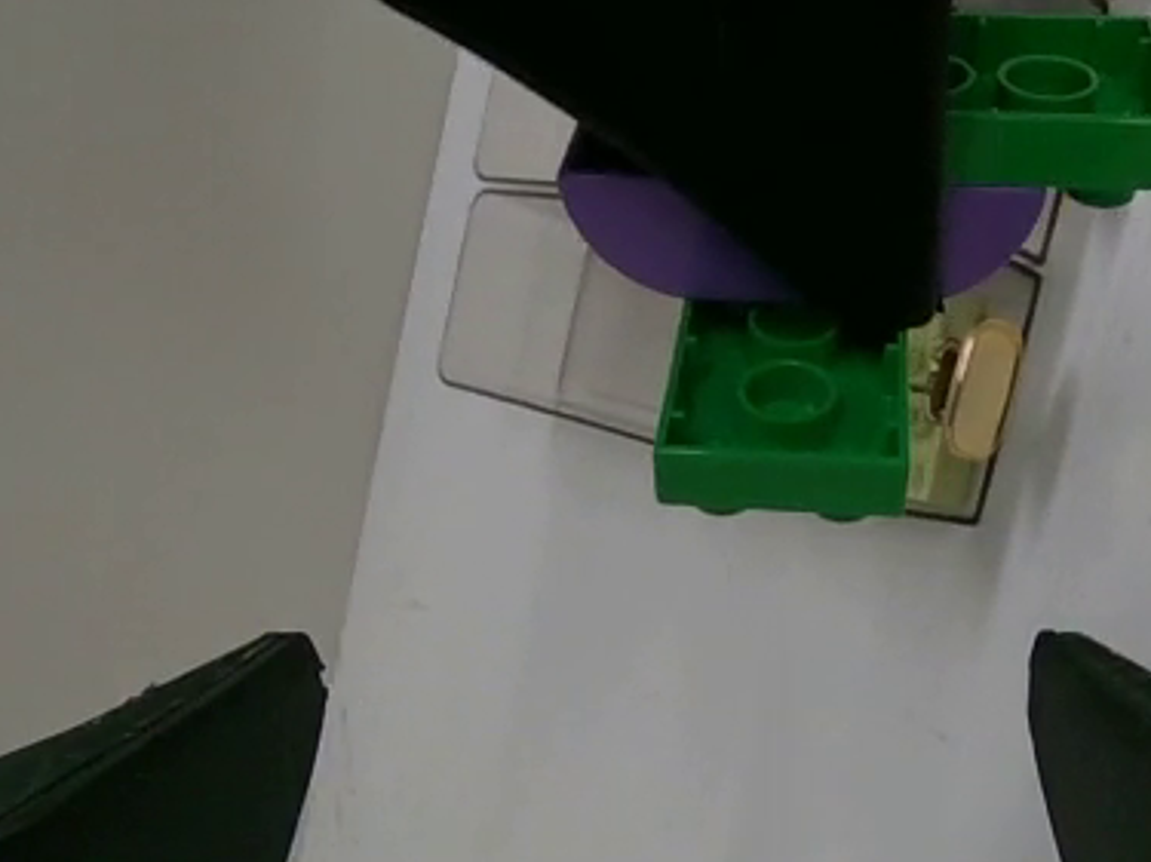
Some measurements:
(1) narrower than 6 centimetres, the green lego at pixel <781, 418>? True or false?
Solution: true
